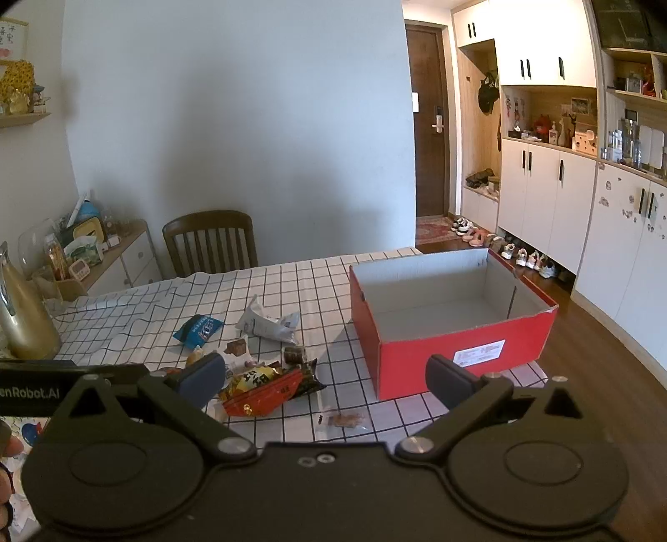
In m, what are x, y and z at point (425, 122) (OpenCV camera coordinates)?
(1.011, -1.673, 2.787)

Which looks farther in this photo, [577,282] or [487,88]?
[487,88]

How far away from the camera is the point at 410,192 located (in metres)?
1.449

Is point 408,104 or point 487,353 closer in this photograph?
point 487,353

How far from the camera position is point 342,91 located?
3.832 feet

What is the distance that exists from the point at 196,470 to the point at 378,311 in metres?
0.555

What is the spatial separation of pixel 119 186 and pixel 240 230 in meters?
0.667

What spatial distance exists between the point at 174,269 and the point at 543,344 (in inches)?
58.23

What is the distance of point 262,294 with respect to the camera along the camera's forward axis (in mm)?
696

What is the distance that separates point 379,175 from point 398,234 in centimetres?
32.6

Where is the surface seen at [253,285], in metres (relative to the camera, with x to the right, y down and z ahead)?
(-0.179, 0.003, 0.736)

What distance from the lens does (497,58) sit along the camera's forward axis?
176.5 cm

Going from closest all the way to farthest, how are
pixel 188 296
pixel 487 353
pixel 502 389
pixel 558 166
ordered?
pixel 502 389 → pixel 487 353 → pixel 188 296 → pixel 558 166

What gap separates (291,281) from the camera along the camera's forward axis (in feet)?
2.419

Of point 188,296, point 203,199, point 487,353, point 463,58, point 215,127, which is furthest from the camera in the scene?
point 463,58

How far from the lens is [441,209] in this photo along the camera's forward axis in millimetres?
3281

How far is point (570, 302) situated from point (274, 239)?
201.7cm

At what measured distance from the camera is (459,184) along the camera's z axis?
297.2 centimetres

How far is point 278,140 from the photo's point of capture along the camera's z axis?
1241mm

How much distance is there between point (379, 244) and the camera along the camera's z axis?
1.550 m

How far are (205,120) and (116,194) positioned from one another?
1.836ft

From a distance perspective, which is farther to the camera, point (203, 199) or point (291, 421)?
point (203, 199)

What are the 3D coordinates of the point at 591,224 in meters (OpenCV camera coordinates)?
(1.702, -0.391, 1.431)
